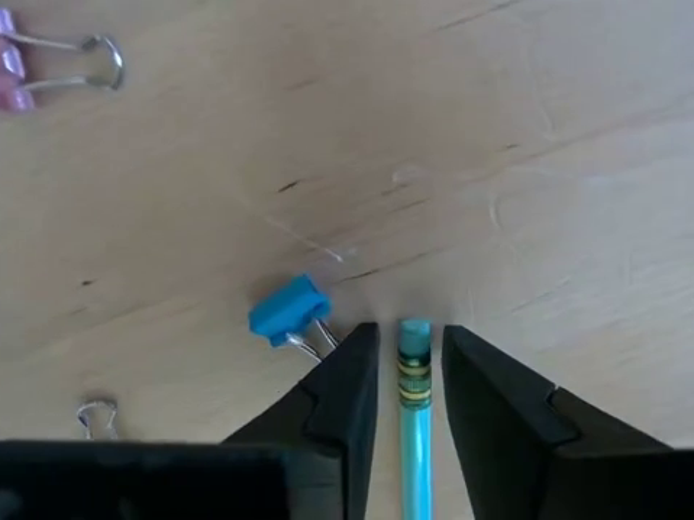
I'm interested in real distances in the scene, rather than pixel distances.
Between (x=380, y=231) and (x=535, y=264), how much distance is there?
0.106 ft

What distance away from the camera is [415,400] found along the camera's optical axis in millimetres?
103

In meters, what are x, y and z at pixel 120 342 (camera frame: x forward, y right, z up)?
(0.095, -0.046, -0.017)

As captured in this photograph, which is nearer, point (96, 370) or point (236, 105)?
point (236, 105)

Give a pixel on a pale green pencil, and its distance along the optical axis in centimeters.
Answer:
[413,404], 10.3 centimeters

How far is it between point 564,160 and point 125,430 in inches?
4.22

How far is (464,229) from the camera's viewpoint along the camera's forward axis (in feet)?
0.291

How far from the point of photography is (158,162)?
0.080 m

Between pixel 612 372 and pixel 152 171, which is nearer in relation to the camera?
pixel 152 171

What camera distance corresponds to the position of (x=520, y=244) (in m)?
0.091

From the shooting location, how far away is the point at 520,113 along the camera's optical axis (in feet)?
0.263

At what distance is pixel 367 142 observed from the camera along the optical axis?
8.1 cm

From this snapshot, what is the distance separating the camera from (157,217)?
0.276ft

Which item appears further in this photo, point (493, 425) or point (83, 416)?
point (83, 416)

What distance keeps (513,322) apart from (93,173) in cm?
8.5

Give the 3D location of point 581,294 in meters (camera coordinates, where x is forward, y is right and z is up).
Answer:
(0.097, 0.049, -0.007)

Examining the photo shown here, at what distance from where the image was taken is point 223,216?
8.5 cm

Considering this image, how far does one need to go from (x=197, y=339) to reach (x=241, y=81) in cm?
5.1
